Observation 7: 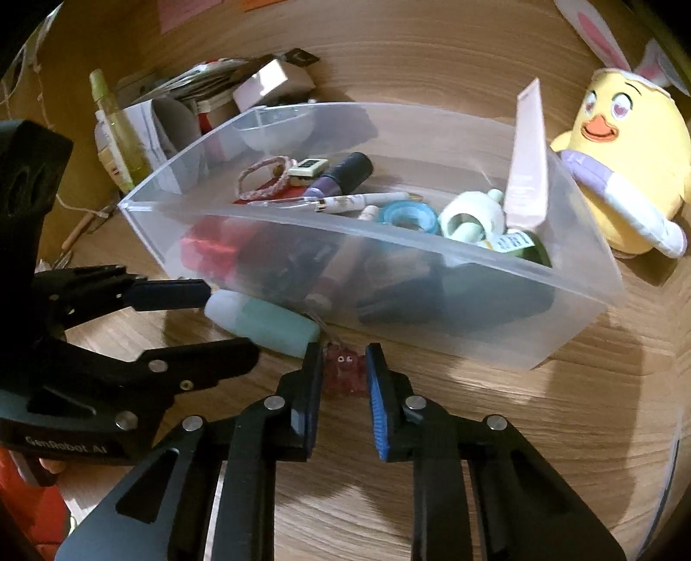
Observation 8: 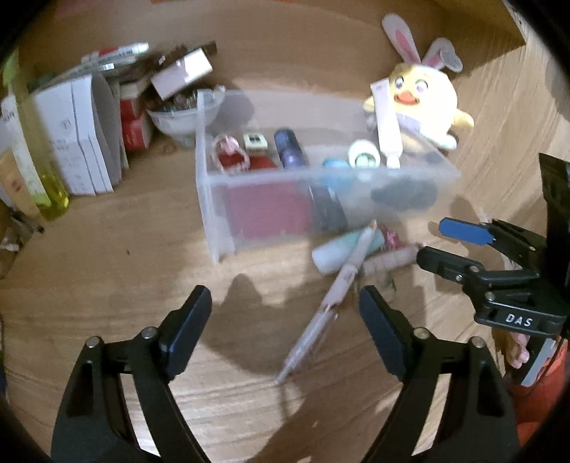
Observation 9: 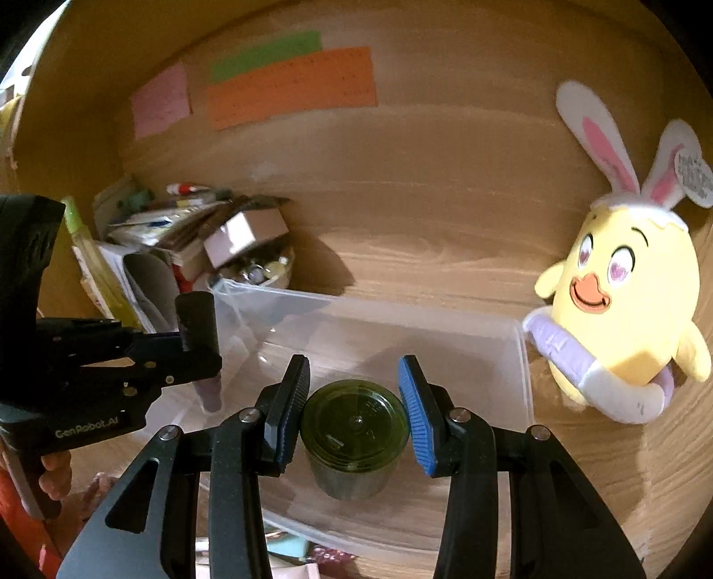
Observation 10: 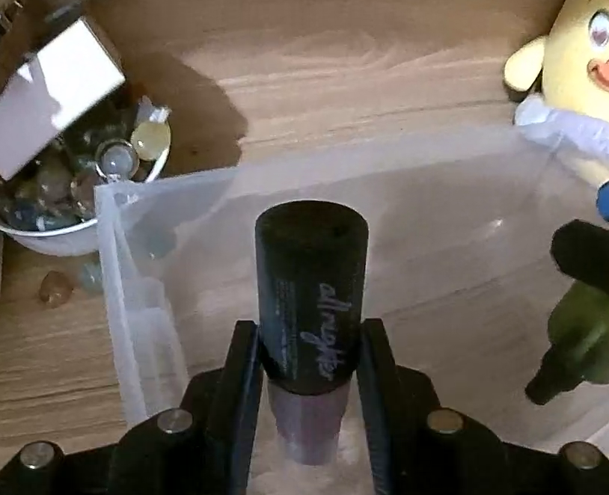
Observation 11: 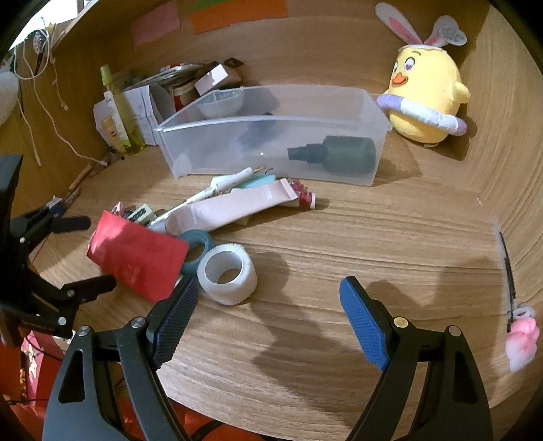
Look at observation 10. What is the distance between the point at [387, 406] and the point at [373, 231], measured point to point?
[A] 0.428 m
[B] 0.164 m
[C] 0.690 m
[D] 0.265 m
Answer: B
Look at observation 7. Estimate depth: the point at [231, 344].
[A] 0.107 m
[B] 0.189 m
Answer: A
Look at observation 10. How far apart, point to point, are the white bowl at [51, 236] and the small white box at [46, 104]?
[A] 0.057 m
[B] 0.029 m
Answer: A
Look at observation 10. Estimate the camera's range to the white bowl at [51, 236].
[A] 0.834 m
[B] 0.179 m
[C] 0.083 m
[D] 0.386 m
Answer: B
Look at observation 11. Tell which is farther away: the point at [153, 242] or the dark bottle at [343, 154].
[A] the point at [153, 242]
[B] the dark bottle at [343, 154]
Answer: B
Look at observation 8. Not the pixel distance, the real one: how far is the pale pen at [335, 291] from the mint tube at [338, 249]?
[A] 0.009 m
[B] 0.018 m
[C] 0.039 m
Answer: C
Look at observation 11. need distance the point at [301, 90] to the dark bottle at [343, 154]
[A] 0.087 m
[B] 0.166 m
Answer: B
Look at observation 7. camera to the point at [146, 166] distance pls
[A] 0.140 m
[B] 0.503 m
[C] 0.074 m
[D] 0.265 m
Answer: D
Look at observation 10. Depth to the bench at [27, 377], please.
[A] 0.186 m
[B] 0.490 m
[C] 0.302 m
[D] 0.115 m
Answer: A
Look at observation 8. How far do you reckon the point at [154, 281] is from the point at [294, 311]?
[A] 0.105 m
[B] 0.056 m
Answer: A
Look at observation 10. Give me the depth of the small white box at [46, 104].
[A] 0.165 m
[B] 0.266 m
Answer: A
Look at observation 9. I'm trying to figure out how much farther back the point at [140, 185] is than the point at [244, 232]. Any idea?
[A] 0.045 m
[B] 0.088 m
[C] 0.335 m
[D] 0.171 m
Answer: B
